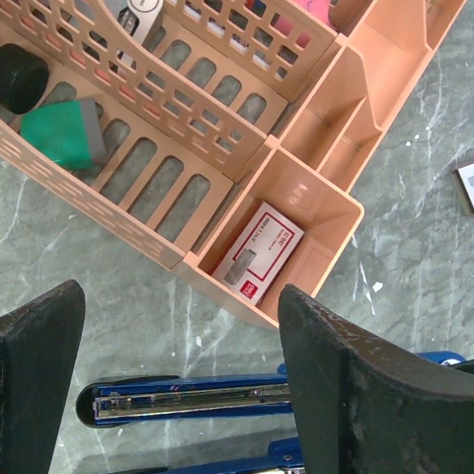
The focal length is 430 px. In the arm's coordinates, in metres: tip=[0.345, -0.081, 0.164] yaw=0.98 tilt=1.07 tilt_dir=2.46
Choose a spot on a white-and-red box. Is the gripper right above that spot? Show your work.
White-and-red box: pixel (267, 242)
Where the gripper would land: (155, 301)
Error right in the picture ≈ 0.077 m
Error up in the picture ≈ 0.042 m
Picture right, in the arm's axes = (cos(yaw), sin(yaw)) = (cos(0.98), sin(0.98)) = (0.557, 0.830)
Picture up, in the arm's axes = (-sin(yaw), cos(yaw)) = (-0.830, 0.557)
Move = error right × picture right + error up × picture up = 0.077 × (0.557, 0.830) + 0.042 × (-0.830, 0.557) = (0.008, 0.087) m
Target = tip + move = (0.345, -0.081) + (0.008, 0.087) = (0.353, 0.006) m
Distance to move = √(0.008² + 0.087²) = 0.087 m
Lined up (within 0.02 m)? 0.087 ≥ 0.02, so no
